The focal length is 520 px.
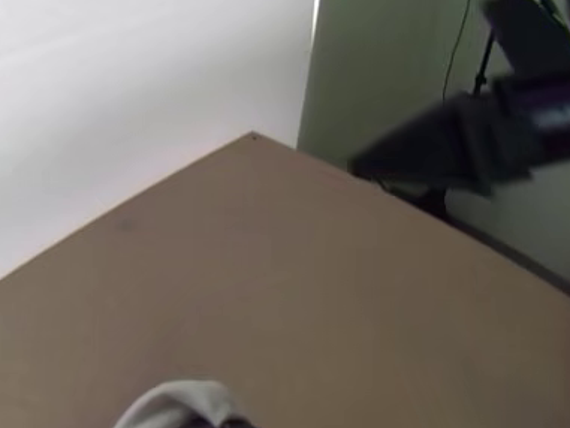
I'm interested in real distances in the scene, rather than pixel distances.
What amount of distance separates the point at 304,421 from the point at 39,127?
0.424m

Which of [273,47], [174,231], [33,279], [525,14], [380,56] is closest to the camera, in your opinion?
[525,14]

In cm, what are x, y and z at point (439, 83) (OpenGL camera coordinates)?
(57.3, 49.5, -182.2)

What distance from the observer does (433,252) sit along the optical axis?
2.200ft

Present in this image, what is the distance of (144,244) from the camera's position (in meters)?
0.600

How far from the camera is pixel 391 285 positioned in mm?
606

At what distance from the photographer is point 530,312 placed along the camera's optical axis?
0.609 meters

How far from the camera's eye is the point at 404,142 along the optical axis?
270 millimetres

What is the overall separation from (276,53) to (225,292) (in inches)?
20.96

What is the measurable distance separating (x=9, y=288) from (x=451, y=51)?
1675mm

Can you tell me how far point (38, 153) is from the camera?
1.796ft

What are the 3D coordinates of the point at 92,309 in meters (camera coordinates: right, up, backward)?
(-0.200, -0.097, -0.507)

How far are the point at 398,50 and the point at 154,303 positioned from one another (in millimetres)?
1234

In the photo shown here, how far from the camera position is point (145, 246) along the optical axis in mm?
597

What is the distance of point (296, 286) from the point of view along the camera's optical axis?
581 mm

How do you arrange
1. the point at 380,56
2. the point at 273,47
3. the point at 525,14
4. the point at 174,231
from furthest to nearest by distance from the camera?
the point at 380,56 → the point at 273,47 → the point at 174,231 → the point at 525,14

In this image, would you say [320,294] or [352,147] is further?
[352,147]

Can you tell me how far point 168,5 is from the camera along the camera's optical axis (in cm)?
63.6

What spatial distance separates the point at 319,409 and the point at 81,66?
0.456m

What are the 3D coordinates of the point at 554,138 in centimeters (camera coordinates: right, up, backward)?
(15.5, 4.8, -26.7)

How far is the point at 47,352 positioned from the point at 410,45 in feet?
4.853

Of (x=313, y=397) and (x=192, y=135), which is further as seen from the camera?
(x=192, y=135)

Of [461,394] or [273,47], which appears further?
[273,47]
